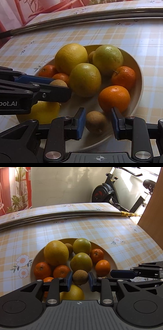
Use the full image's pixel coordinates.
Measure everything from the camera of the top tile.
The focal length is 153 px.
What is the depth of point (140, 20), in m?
0.352
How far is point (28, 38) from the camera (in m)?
0.488
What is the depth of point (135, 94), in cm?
18.3
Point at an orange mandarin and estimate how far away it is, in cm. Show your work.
Pixel: (114, 98)
Edges: (97, 98), (130, 99)
Size in pixels = sqrt((130 - 97)^2 + (99 - 98)^2) = 33 px
Actual size: about 4.0 cm
Distance = focal length * actual size / size in pixels = 153 * 4.0 / 33 = 18.5 cm
